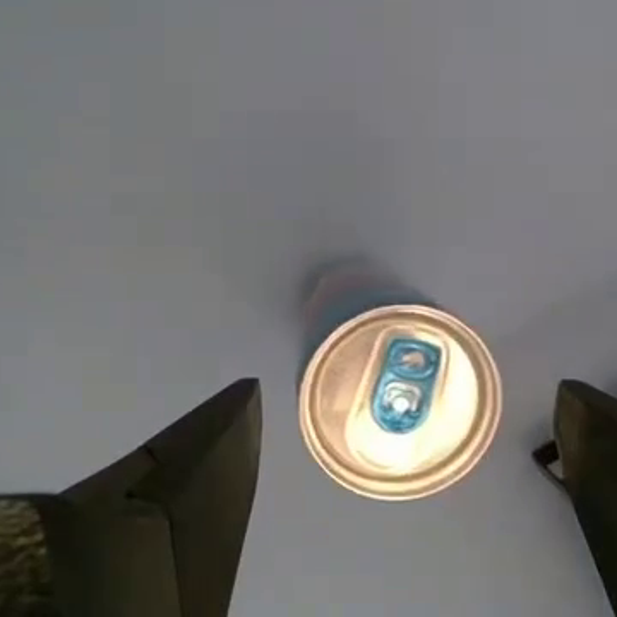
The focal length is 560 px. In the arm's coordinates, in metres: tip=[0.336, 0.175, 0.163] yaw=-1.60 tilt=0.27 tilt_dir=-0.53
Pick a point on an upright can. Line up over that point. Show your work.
Upright can: at (398, 403)
Going straight down, the gripper lands at: (387, 371)
Error right in the image ≈ 0.003 m
Error up in the image ≈ -0.009 m
Image right, in the arm's axes = (cos(yaw), sin(yaw)) = (cos(-1.60), sin(-1.60)) = (-0.029, -1.000)
Image up, in the arm's axes = (-sin(yaw), cos(yaw)) = (1.000, -0.029)
Move = error right × image right + error up × image up = 0.003 × (-0.029, -1.000) + (-0.009) × (1.000, -0.029) = (-0.009, -0.003) m
Target = tip + move = (0.336, 0.175) + (-0.009, -0.003) = (0.327, 0.172) m
Length of the move = √((-0.009)² + (-0.003)²) = 0.009 m
Lined up to begin with (within 0.02 m)? 0.009 < 0.02, so yes
